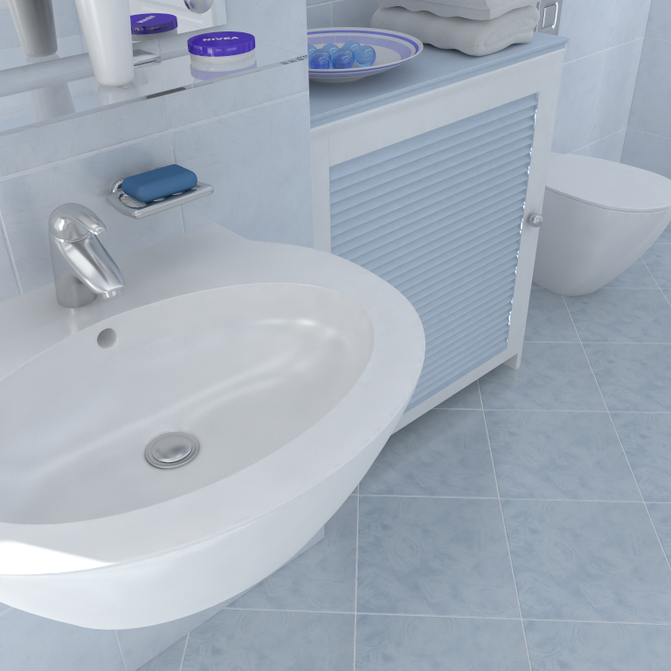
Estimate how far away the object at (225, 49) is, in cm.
95.6
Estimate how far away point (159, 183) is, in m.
1.006
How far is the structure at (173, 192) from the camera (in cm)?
103.6
